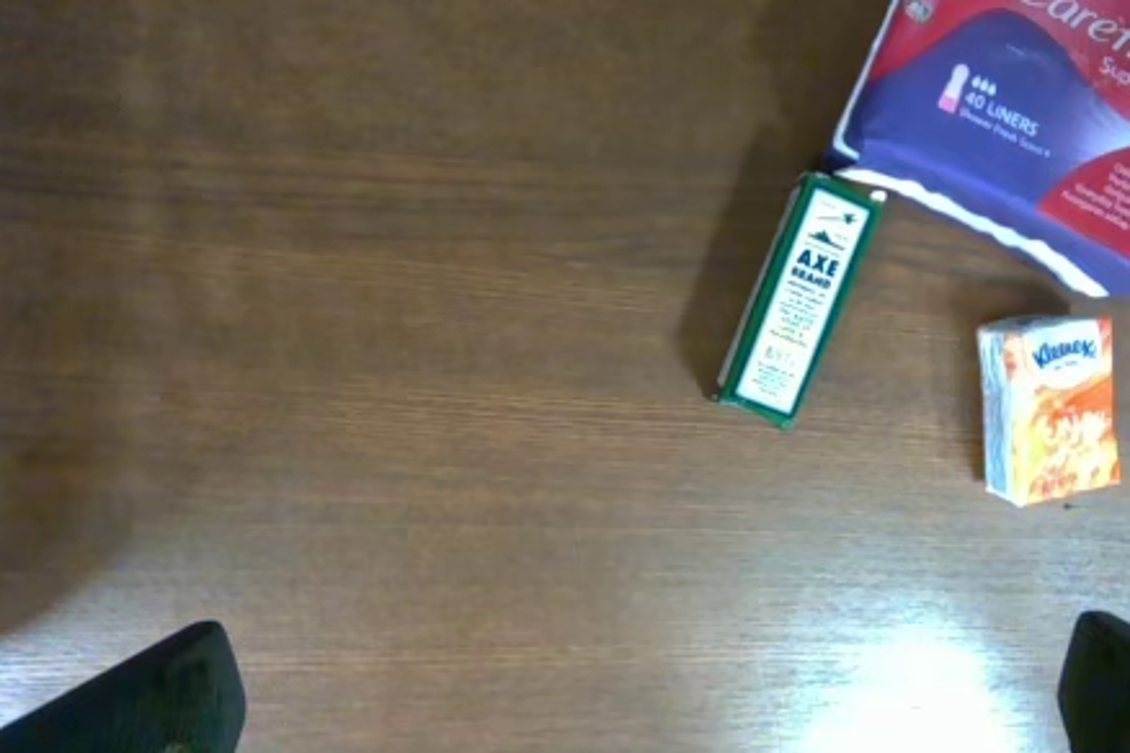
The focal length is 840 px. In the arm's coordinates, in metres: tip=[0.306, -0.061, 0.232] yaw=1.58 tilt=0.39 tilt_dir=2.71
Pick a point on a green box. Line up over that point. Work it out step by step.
Green box: at (829, 220)
Going straight down, the gripper lands at: (549, 386)
Offset right in the picture ≈ 0.104 m
Offset up in the picture ≈ 0.066 m
Picture right, in the arm's axes = (cos(yaw), sin(yaw)) = (cos(1.58), sin(1.58)) = (-0.009, 1.000)
Picture up, in the arm's axes = (-sin(yaw), cos(yaw)) = (-1.000, -0.009)
Move = offset right · picture right + offset up · picture up = 0.104 · (-0.009, 1.000) + 0.066 · (-1.000, -0.009) = (-0.067, 0.103) m
New position = tip + move = (0.306, -0.061) + (-0.067, 0.103) = (0.239, 0.042) m
Length of the move = √((-0.067)² + 0.103²) = 0.123 m
Already lined up (within 0.02 m)? 0.123 ≥ 0.02, so no
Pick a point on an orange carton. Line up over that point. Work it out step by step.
Orange carton: at (1048, 354)
Going straight down, the gripper lands at: (549, 386)
Offset right in the picture ≈ 0.199 m
Offset up in the picture ≈ 0.015 m
Picture right, in the arm's axes = (cos(yaw), sin(yaw)) = (cos(1.58), sin(1.58)) = (-0.009, 1.000)
Picture up, in the arm's axes = (-sin(yaw), cos(yaw)) = (-1.000, -0.009)
Move = offset right · picture right + offset up · picture up = 0.199 · (-0.009, 1.000) + 0.015 · (-1.000, -0.009) = (-0.017, 0.199) m
New position = tip + move = (0.306, -0.061) + (-0.017, 0.199) = (0.289, 0.138) m
Length of the move = √((-0.017)² + 0.199²) = 0.200 m
Already lined up (within 0.02 m)? 0.200 ≥ 0.02, so no
